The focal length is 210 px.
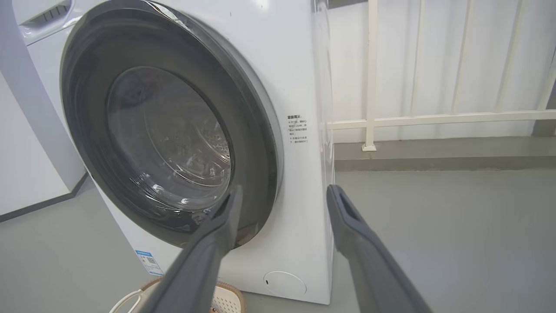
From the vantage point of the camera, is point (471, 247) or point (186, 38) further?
point (471, 247)

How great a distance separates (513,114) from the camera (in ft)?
3.031

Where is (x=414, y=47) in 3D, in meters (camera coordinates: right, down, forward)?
(0.625, -0.492, 0.946)

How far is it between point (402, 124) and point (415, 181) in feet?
0.987

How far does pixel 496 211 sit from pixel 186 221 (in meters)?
1.003

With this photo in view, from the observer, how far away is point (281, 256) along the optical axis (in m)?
0.470

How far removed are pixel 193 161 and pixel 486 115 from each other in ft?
4.204

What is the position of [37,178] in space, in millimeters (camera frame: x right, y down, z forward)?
(-1455, 134, 1248)

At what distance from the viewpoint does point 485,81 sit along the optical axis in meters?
0.921

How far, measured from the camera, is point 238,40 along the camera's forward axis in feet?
1.006

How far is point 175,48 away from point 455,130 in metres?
1.352

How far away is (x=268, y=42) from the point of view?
0.297m

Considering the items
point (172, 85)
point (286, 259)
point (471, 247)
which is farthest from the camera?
point (471, 247)

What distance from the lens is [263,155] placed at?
316 millimetres

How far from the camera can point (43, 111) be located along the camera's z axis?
1291 mm

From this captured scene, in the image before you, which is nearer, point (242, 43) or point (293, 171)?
point (242, 43)

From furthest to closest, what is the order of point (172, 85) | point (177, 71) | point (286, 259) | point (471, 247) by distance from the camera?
point (471, 247)
point (286, 259)
point (172, 85)
point (177, 71)

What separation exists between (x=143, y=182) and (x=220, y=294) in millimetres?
311

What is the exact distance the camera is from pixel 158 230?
1.609 feet

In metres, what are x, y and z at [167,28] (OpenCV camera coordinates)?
(-0.145, -0.172, 0.282)

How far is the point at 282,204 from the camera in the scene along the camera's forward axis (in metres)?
0.409

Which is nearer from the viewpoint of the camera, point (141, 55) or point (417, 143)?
point (141, 55)

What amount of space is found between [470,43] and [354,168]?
0.731 metres
